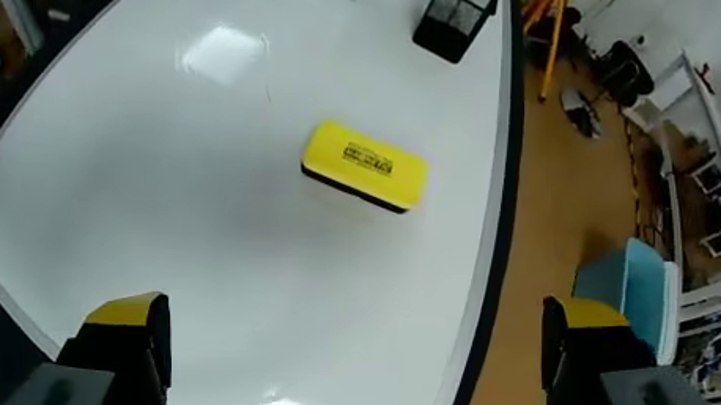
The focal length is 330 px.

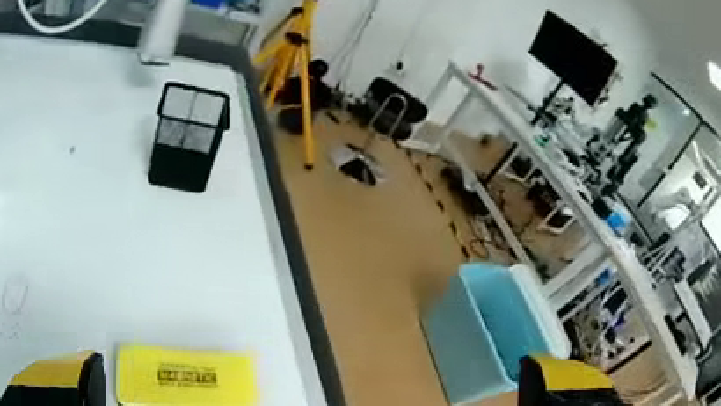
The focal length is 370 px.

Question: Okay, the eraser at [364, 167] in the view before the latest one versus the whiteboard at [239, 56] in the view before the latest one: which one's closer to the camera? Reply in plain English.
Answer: The eraser, by the look of it.

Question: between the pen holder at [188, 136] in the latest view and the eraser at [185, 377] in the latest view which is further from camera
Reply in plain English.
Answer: The farther one is the pen holder.

